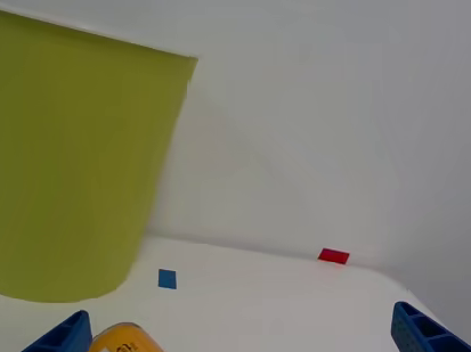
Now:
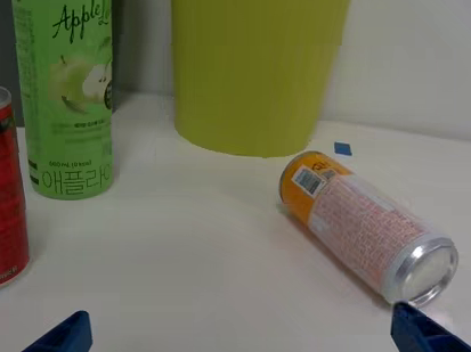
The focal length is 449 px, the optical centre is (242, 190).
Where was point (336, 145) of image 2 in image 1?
[161, 273]
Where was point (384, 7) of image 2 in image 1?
[213, 128]
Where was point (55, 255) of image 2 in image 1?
out of view
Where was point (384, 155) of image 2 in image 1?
[212, 284]
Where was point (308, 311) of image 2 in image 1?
out of view
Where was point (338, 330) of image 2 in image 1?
out of view
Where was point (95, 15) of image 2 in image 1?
out of view
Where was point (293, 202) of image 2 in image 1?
out of view
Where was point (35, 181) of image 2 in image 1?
out of view
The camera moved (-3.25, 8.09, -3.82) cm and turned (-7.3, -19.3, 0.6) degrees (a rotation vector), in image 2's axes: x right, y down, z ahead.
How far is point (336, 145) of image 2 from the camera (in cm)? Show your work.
In image 1: (161, 273)
Lens distortion: small
Without the rotation = (161, 273) rotated by (7.3, 19.3, -0.6) degrees = (315, 214)
Shift in y = 214 - 145 = 69 px
Pixels from centre = 214 - 190 = 24 px
Depth = (focal length × move down - pixels from centre × move ahead) / shift = (449 × 8.09 - 24 × (-3.82)) / 69 = (3632.41 - (-91.68)) / 69 = 3724.09 / 69 = 54.0 cm
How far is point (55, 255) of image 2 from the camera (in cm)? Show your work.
In image 1: out of view, so can't triangulate
Estimated depth ≈ 28.4 cm
